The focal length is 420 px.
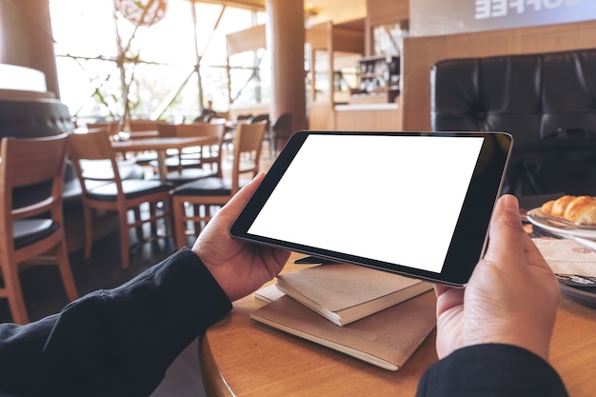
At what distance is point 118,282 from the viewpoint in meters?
2.57

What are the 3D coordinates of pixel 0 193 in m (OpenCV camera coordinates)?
(-1.27, -0.02, 1.77)

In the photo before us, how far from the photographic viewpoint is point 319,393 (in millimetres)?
415

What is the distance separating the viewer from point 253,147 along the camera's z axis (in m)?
3.11

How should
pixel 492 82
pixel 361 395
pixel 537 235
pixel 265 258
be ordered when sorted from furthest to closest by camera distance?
1. pixel 492 82
2. pixel 537 235
3. pixel 265 258
4. pixel 361 395

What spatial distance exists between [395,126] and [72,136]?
9.41 ft

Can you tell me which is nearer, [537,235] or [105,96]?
[537,235]

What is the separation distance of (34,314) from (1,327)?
6.46ft

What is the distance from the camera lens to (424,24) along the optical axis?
2.77m

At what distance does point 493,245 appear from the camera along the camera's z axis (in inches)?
15.4

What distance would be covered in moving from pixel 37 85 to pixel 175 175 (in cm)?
181

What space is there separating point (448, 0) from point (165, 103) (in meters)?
9.85

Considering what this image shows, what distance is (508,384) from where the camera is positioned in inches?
12.2

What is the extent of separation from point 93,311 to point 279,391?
0.87ft

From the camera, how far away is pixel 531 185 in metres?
1.41

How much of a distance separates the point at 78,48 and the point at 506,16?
32.0ft

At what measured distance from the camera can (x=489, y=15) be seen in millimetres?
2465

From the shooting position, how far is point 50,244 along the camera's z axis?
2139 mm

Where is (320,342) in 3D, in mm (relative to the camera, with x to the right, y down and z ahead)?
(26, 167, 485)

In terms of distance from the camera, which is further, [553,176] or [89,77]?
[89,77]

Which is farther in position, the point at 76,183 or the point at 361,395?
the point at 76,183

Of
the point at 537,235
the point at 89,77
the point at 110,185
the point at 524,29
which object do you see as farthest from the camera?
the point at 89,77

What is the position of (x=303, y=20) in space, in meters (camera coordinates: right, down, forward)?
(0.10, -3.40, 7.95)
